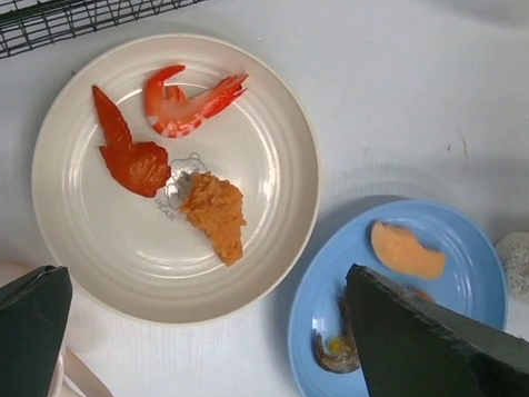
Of the two upright gridlines in a rule-of-thirds overlay, which one, right or left, is closer to the shrimp at (176,112)?
Left
If you counted objects on each side of the photo's vertical midline, which side's count, left or right, would include the shrimp at (176,112)?
Left
When adding a border on one side to centre the cream plate at (140,259), which side gets the border, left or right?
Left
